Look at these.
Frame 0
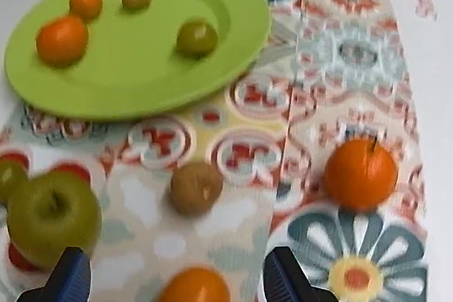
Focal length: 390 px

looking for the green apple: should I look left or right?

Left

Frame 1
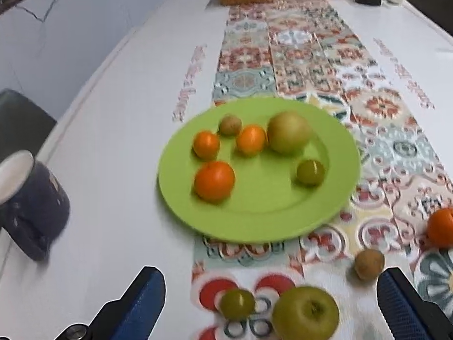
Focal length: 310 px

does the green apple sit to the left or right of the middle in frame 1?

Right

